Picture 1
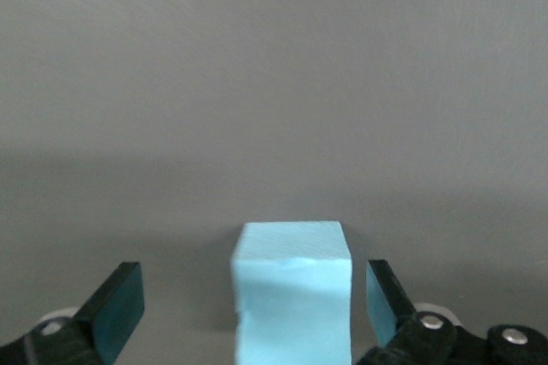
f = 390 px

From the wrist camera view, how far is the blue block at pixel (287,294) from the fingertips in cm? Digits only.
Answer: 4.1
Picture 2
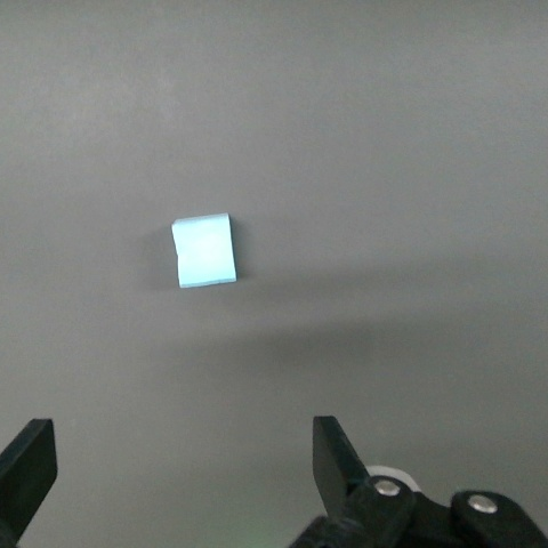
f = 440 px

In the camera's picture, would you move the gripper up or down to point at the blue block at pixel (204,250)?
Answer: up
